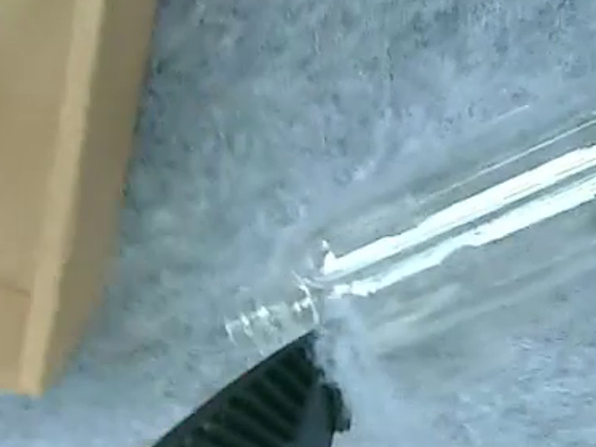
- distance camera to the spot at pixel [87, 229] (millimetres): 175
- the spot at pixel [35, 185] depth (millimetres): 205
- sensor-to-spot at pixel [395, 331] distance (millimetres): 209
